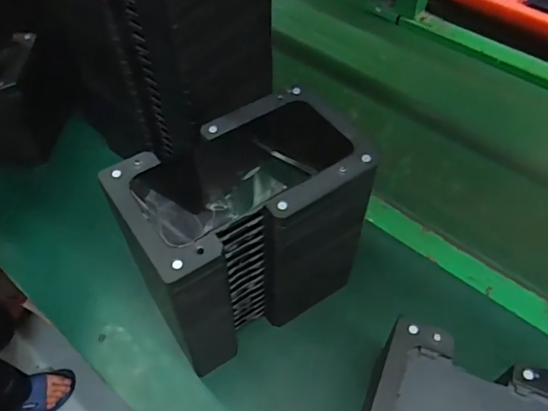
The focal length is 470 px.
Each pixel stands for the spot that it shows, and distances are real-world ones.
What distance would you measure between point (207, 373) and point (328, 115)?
252 mm

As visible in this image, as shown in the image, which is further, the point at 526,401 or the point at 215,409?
the point at 215,409

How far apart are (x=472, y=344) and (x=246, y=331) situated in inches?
8.41

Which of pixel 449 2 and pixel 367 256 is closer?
pixel 367 256

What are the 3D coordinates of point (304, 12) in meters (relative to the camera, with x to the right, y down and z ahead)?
(0.053, -0.336, 0.817)

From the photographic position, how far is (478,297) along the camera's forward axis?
47.8 cm

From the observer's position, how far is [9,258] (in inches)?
19.89

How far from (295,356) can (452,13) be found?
24.91 inches

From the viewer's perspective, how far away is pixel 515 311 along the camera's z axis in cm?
46.8

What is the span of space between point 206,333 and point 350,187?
0.158 meters

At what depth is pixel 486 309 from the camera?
18.38 inches

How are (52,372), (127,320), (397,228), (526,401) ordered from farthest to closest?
(52,372) > (397,228) > (127,320) > (526,401)

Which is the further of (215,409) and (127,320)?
(127,320)

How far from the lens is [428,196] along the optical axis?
22.82 inches

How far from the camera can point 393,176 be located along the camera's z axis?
1.960 ft

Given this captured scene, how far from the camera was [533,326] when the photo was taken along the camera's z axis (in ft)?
1.497

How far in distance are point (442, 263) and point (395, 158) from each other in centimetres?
17.0

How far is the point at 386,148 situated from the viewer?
2.063ft

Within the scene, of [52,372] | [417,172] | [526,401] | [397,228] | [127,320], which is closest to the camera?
[526,401]

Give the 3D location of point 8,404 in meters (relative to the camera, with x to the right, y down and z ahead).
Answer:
(-0.606, 0.453, 1.074)

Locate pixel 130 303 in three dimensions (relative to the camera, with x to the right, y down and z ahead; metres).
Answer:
(-0.152, 0.104, 0.499)

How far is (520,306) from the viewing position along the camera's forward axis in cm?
47.2

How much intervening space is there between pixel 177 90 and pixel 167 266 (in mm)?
162
